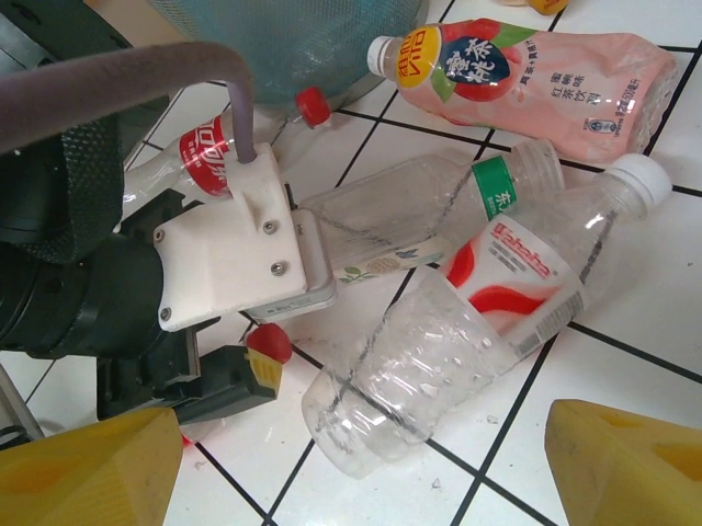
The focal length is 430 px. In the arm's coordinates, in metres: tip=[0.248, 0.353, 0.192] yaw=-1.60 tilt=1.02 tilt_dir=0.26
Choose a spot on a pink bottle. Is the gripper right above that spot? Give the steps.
Pink bottle: pixel (590, 93)
Where the gripper would land: (496, 469)
Offset right in the picture ≈ 0.089 m
Offset up in the picture ≈ 0.177 m
Picture right, in the arm's axes = (cos(yaw), sin(yaw)) = (cos(-1.60), sin(-1.60)) = (-0.029, -1.000)
Picture up, in the arm's axes = (-sin(yaw), cos(yaw)) = (1.000, -0.029)
Move = offset right × picture right + offset up × picture up = 0.089 × (-0.029, -1.000) + 0.177 × (1.000, -0.029) = (0.174, -0.094) m
Target = tip + move = (0.248, 0.353) + (0.174, -0.094) = (0.422, 0.259) m
Length of the move = √(0.174² + (-0.094)²) = 0.198 m
Lined up (within 0.02 m)? 0.198 ≥ 0.02, so no
